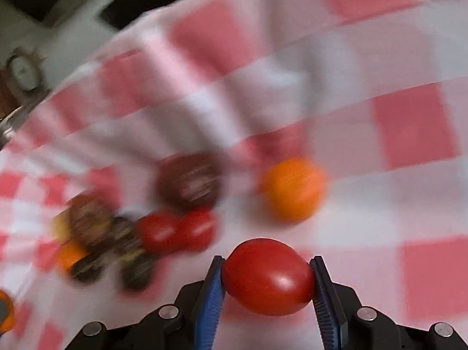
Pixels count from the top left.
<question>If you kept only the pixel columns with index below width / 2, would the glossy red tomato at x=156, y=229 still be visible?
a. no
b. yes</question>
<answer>b.</answer>
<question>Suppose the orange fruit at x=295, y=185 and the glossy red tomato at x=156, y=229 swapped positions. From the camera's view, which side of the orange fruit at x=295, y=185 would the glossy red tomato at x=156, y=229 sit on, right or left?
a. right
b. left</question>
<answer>a.</answer>
